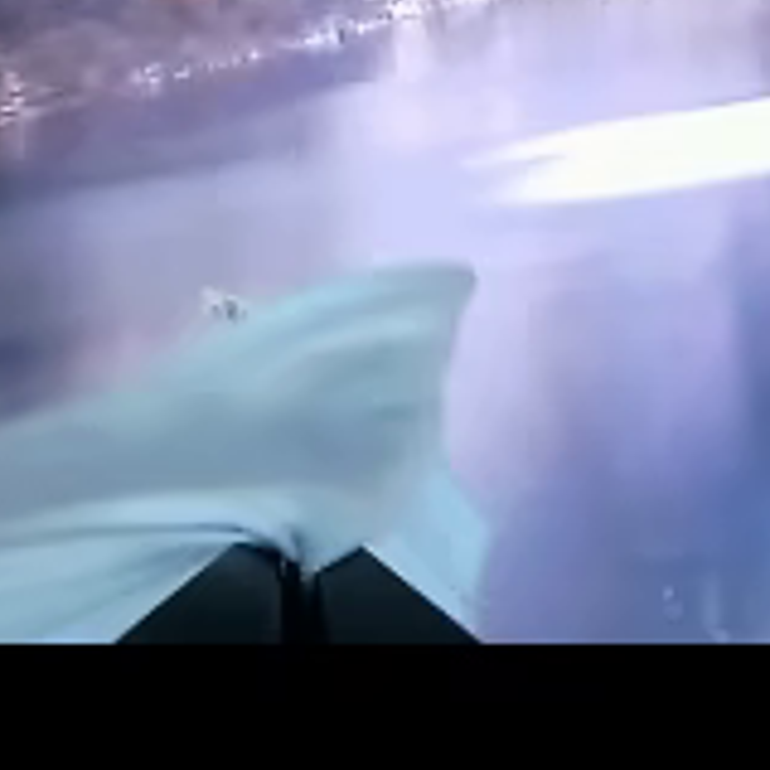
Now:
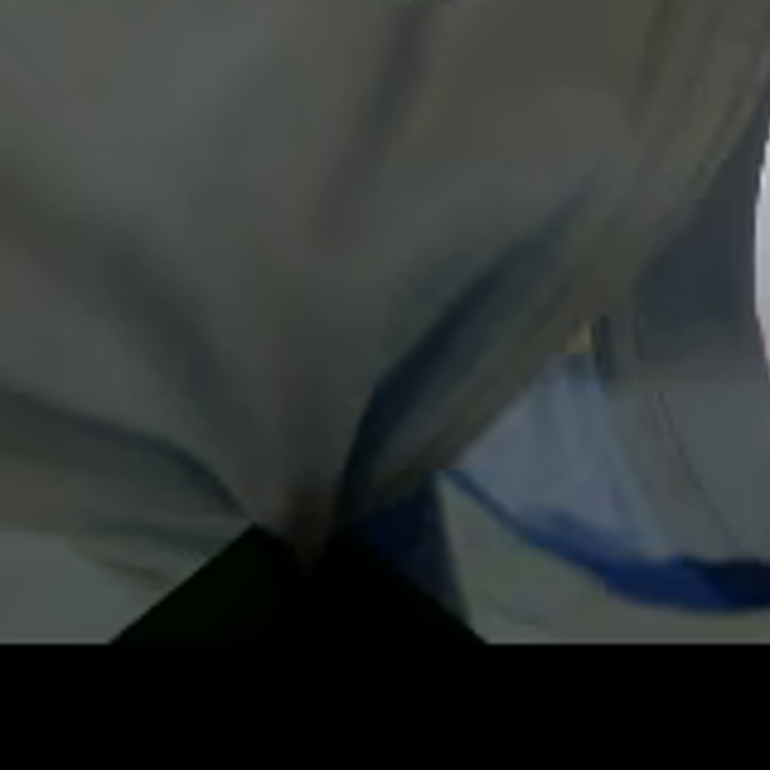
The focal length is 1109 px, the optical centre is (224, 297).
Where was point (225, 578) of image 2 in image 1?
on the gripper
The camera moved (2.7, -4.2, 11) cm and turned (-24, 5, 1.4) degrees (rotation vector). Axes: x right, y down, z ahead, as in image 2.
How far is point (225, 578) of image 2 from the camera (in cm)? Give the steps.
Match in image 1: it moves with the camera, so can't triangulate
Estimated depth: about 15.8 cm
